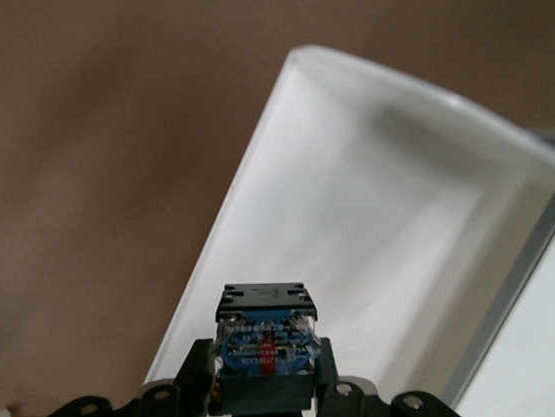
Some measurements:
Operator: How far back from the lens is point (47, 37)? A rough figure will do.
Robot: 15 inches
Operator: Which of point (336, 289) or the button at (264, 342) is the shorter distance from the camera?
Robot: the button at (264, 342)
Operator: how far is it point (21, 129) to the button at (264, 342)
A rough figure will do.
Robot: 15 inches
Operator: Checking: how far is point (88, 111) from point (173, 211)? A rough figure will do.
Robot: 5 inches
